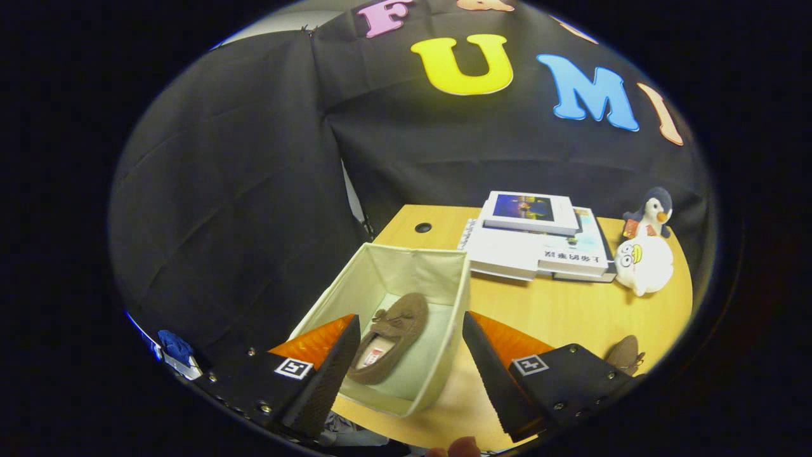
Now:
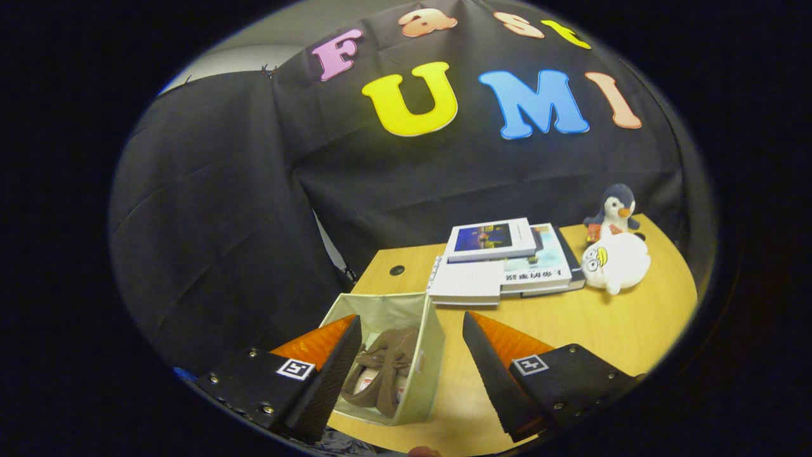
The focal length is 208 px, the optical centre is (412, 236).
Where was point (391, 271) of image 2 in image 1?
[416, 228]
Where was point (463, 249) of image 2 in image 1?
[502, 215]
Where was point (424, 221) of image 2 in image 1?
[458, 182]
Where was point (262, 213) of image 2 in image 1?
[286, 157]
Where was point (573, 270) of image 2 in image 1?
[608, 261]
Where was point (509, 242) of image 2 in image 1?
[550, 217]
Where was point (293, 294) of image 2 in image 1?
[306, 244]
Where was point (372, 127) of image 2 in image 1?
[417, 82]
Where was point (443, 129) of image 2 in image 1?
[495, 94]
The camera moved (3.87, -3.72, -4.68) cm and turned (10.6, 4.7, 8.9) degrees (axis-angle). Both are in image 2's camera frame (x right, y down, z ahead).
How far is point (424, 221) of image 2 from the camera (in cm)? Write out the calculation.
In image 1: (458, 182)
Lens distortion: too large to triangulate
Depth by eye ≈ 81.8 cm
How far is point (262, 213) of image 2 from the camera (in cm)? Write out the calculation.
In image 1: (286, 157)
Lens distortion: too large to triangulate
Depth by eye ≈ 68.4 cm
